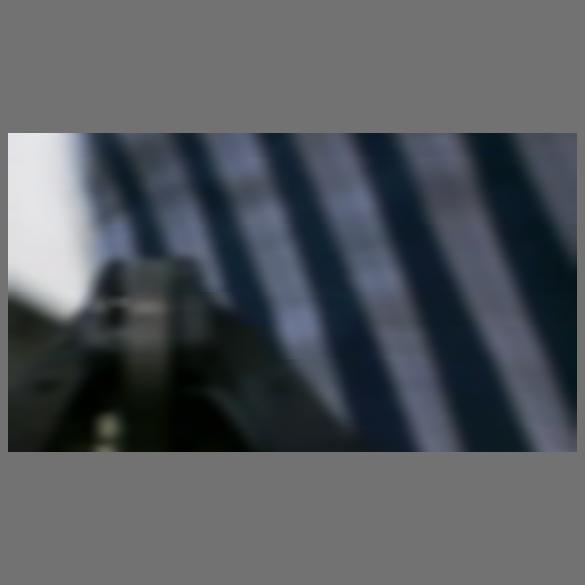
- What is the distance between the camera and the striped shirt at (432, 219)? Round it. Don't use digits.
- Nineteen centimetres
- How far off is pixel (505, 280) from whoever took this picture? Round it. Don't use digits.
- Eighteen centimetres
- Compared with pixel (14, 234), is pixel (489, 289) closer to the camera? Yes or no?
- Yes
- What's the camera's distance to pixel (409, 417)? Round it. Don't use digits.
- Eighteen centimetres
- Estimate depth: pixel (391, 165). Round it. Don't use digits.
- Nineteen centimetres
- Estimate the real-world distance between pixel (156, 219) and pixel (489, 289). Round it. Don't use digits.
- Eleven centimetres
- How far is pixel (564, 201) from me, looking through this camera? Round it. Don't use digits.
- Eighteen centimetres
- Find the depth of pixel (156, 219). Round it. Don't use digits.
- Twenty centimetres
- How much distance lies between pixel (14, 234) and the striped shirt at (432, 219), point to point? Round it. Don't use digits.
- Fifteen centimetres
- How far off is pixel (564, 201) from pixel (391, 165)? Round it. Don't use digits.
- Five centimetres
